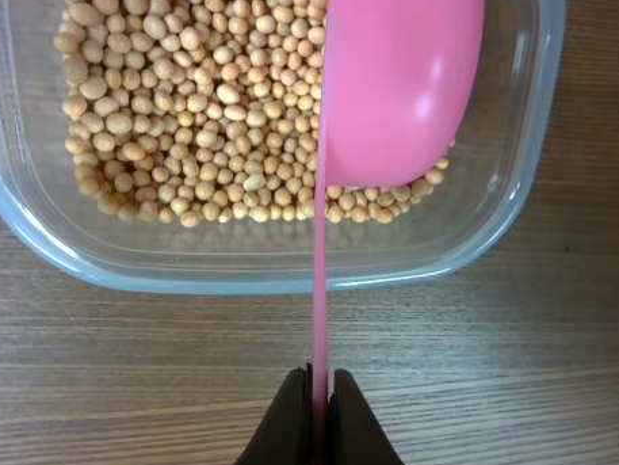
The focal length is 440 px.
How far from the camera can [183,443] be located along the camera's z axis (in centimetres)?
23.8

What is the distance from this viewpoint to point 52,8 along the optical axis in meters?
0.125

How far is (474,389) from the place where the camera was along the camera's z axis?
0.268m

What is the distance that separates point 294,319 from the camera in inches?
8.90

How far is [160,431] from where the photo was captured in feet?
0.761

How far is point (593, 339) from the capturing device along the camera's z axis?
0.904 feet

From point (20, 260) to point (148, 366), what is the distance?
7.5cm

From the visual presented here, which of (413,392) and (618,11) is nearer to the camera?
(618,11)

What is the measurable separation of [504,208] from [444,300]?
0.355ft

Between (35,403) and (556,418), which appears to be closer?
(35,403)

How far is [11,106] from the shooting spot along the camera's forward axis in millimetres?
112

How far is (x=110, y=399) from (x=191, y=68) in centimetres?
16.6

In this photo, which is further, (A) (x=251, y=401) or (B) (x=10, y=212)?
(A) (x=251, y=401)

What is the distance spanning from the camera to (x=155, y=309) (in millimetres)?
209

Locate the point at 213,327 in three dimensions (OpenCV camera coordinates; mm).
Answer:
(-47, 47, 219)

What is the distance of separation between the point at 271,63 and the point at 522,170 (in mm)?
96

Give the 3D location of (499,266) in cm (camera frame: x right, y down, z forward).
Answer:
(10.6, 1.9, 24.2)

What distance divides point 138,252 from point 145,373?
0.364 ft

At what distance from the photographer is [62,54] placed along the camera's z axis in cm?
13.1

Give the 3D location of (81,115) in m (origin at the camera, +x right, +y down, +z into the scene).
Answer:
(-0.071, -0.037, 0.139)

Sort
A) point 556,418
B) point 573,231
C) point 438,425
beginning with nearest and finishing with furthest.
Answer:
point 573,231 → point 438,425 → point 556,418

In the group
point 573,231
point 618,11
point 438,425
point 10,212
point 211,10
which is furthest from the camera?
point 438,425

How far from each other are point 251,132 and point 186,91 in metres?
0.027
